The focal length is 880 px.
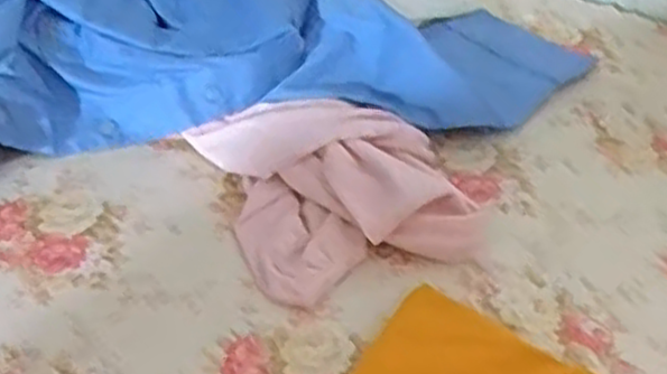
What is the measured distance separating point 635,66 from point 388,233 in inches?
12.80

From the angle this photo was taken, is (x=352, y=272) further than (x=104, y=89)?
No

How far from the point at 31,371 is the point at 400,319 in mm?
198

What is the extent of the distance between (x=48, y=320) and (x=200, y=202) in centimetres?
12.6

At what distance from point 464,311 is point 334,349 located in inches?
2.89

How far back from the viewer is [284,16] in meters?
0.63

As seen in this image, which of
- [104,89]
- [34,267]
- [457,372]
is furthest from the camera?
[104,89]

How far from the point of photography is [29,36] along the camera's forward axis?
1.995 feet

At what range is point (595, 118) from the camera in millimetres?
666

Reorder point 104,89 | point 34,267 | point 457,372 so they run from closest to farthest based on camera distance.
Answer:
point 457,372
point 34,267
point 104,89

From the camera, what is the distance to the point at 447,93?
65.0cm

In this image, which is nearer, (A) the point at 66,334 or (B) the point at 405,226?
(A) the point at 66,334

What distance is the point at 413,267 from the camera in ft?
1.75

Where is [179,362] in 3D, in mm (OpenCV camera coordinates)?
(-82, 93, 466)

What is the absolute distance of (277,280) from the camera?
0.52 metres

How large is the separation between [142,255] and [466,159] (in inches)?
9.30

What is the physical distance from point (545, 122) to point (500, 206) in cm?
10.7

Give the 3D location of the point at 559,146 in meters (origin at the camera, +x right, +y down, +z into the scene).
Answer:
(0.160, -0.029, 0.638)

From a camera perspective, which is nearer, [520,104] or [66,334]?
[66,334]

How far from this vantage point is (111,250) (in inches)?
20.66

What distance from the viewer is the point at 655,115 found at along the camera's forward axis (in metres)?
0.68

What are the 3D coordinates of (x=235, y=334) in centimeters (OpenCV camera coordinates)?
(-5.5, 8.2, 49.1)

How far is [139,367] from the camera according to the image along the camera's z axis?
45.8 centimetres
